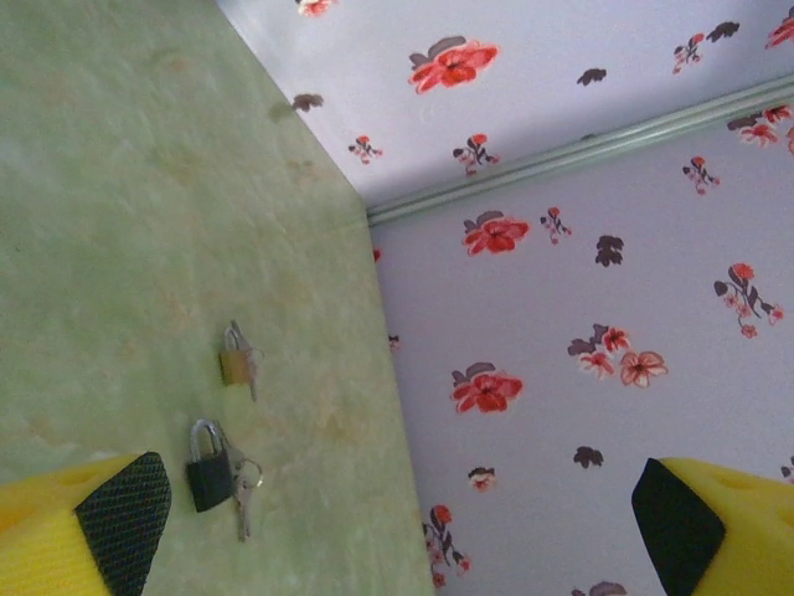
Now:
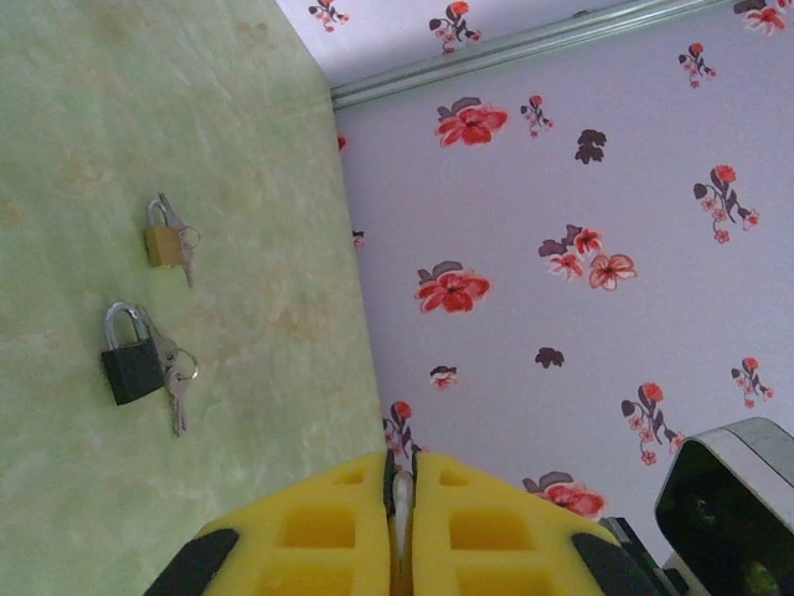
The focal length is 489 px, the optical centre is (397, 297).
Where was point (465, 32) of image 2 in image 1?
[485, 157]
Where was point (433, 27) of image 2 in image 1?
[456, 155]
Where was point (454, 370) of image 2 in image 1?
[492, 472]
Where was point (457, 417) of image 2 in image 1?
[498, 522]
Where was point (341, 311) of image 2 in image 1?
[381, 414]
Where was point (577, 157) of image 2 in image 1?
[597, 260]
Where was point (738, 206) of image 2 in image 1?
[761, 302]
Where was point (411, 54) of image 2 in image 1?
[437, 177]
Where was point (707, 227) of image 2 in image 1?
[733, 323]
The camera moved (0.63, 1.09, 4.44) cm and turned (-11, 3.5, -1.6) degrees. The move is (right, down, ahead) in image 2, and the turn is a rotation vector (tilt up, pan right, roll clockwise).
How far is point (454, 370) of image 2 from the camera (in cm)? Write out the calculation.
Match in image 1: (492, 472)
Lens distortion: small
Corrected for the turn = (492, 472) rotated by (11, -3.5, 1.6) degrees = (454, 373)
Shift in y = 373 - 370 = 3 px, too small to triangulate
Estimated depth ≈ 76.9 cm
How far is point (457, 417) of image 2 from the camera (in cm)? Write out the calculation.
Match in image 1: (498, 522)
Lens distortion: small
Corrected for the turn = (498, 522) rotated by (11, -3.5, 1.6) degrees = (457, 417)
Shift in x = 457 - 457 = 0 px, too small to triangulate
Estimated depth ≈ 76.1 cm
